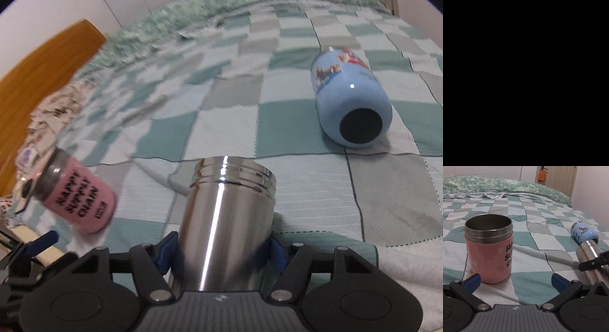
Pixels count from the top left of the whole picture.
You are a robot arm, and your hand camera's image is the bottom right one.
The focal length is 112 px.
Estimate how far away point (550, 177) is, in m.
1.894
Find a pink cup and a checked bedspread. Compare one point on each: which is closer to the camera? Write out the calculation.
Pink cup: at (489, 249), depth ≈ 15.3 cm
Checked bedspread: at (531, 240), depth ≈ 35.9 cm
Compare the depths: 15.3 < 35.9
Closer: pink cup
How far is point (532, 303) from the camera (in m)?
0.171
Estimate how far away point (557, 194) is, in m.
1.052
